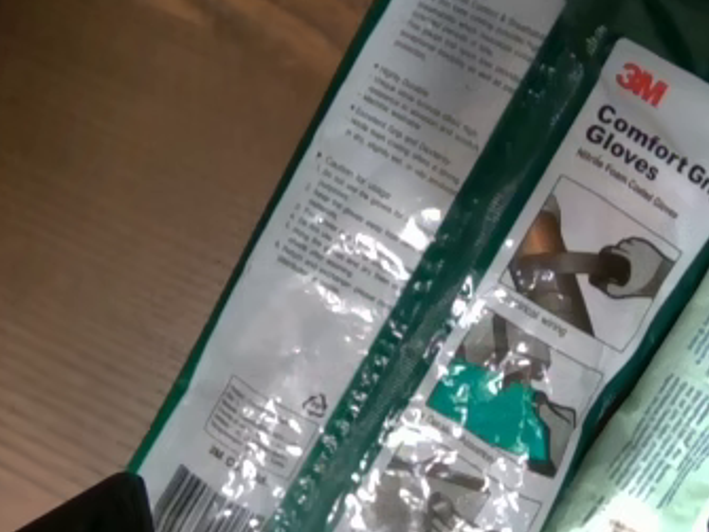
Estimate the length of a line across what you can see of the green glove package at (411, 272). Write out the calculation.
True span ≈ 12.9 cm
Edge pixels: (276, 194), (618, 393)
Span in pixels = √((618 - 276)² + (393 - 194)²) = 396 px
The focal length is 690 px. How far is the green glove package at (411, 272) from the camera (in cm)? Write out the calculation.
Depth = focal length · true span / span in pixels = 690 · 12.9 / 396 = 22.5 cm
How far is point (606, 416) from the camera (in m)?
0.23
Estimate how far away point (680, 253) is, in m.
0.22
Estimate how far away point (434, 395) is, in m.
0.22
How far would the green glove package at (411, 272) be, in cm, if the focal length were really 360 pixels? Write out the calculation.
Depth = focal length · true span / span in pixels = 360 · 12.9 / 396 = 11.7 cm
